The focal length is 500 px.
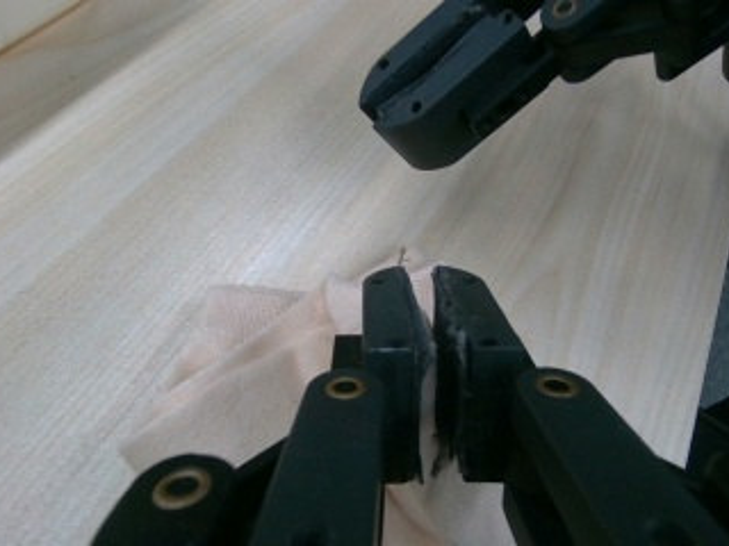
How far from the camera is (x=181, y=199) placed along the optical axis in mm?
156

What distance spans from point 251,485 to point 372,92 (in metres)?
0.09

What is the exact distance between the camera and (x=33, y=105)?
15.9 cm

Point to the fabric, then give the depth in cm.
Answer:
(274,342), 12.4 cm

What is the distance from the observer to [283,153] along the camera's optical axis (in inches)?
6.79

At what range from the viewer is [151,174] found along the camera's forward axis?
0.518ft

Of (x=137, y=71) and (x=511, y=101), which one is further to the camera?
(x=137, y=71)

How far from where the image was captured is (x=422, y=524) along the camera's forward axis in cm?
10.3

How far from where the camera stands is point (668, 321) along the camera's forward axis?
175mm

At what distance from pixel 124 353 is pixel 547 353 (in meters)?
0.13

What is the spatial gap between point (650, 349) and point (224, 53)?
18.8cm

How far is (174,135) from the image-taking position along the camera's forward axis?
166mm

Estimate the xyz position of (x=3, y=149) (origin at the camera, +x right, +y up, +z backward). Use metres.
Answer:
(-0.108, 0.037, -0.151)

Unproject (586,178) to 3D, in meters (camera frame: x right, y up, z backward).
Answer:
(0.091, 0.039, -0.198)

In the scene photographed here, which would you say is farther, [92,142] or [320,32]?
[320,32]

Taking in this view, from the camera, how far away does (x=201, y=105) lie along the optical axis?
17.4cm

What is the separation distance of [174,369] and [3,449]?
4.0cm
